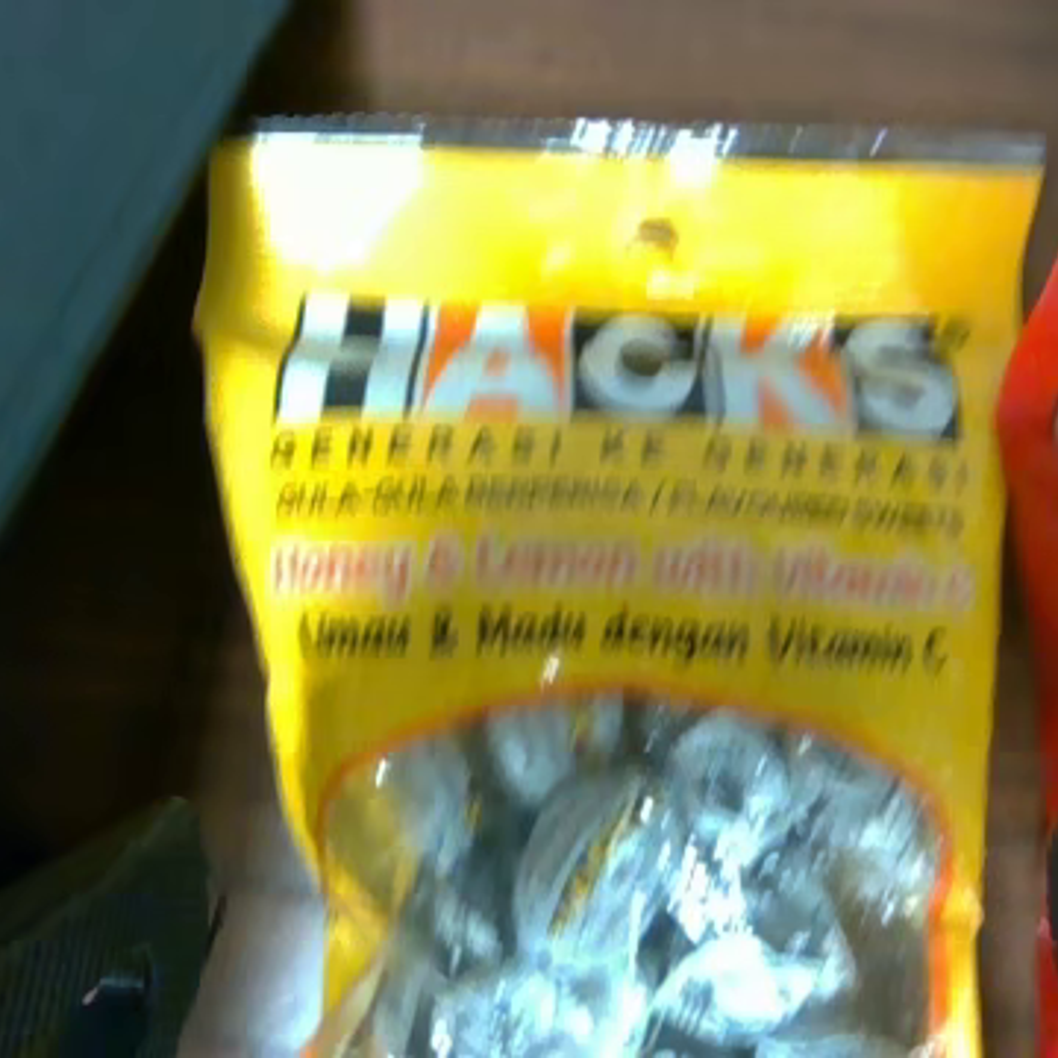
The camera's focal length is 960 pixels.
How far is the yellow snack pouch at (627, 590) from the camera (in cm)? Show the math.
Real size ≈ 9.6 cm
Edge pixels: (242, 583), (997, 598)
Size in the image = sqrt((997 - 242)^2 + (598 - 583)^2) = 755 px
Distance = focal length * real size / size in the image = 960 * 9.6 / 755 = 12.2 cm
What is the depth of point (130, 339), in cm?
14.9
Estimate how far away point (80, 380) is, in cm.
10.6
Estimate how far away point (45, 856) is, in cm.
14.6
